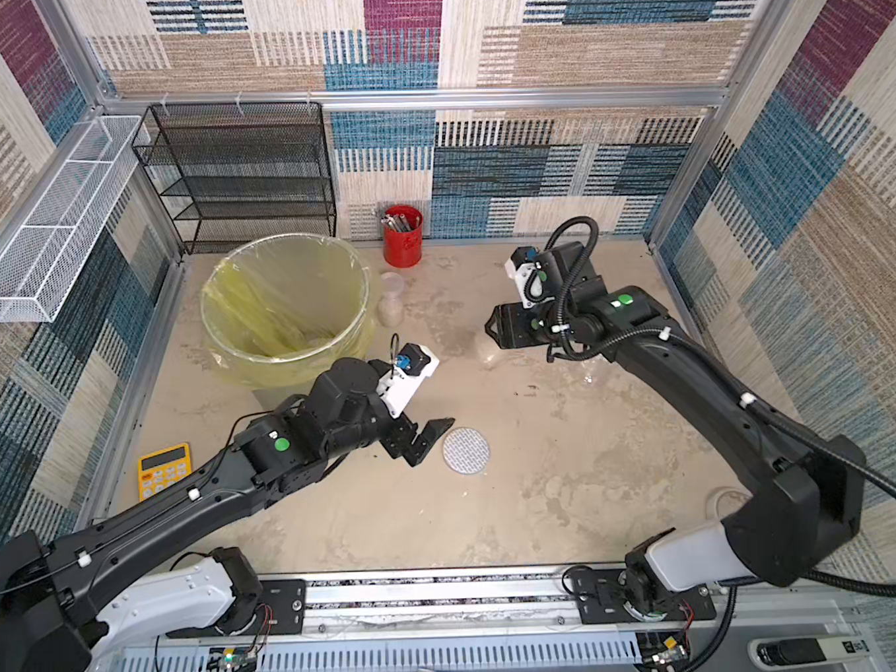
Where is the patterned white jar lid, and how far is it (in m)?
(465, 450), 0.893 m
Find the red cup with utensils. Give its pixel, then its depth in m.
(402, 224), 1.058 m
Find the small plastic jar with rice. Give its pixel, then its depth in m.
(391, 307), 1.041 m
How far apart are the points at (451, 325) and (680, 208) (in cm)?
60.8
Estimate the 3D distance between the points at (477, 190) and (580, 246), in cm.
57.3
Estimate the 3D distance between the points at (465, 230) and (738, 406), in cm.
84.4
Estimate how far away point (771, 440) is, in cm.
44.4
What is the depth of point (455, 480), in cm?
87.6
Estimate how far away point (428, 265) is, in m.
1.195
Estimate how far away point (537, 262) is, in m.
0.651
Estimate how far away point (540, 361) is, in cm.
101.9
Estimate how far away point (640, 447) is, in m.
0.907
